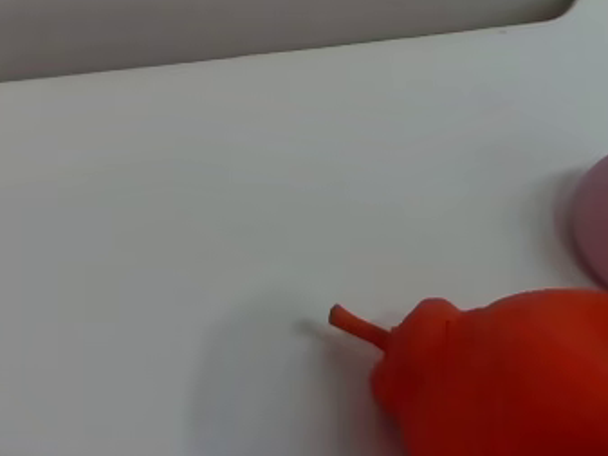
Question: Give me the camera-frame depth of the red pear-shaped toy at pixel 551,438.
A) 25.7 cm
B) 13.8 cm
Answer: A) 25.7 cm

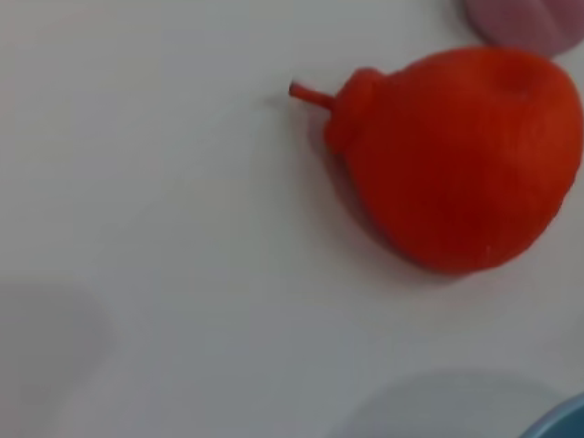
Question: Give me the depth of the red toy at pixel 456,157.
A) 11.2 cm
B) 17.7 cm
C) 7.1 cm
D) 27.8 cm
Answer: D) 27.8 cm

